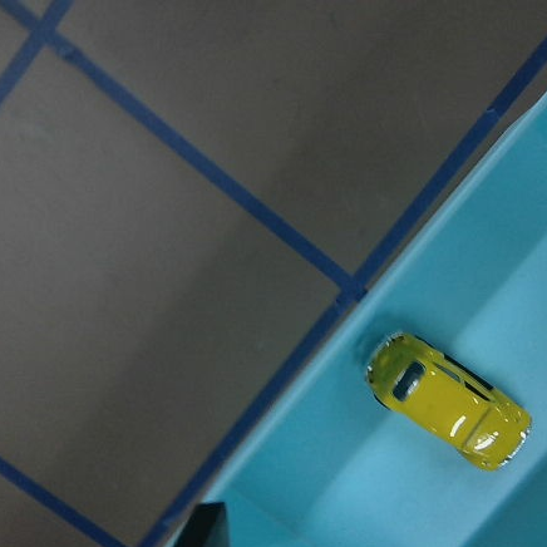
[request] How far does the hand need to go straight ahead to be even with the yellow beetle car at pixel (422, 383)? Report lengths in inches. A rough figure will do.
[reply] 7 in
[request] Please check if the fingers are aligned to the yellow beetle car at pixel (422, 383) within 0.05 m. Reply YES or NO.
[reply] YES
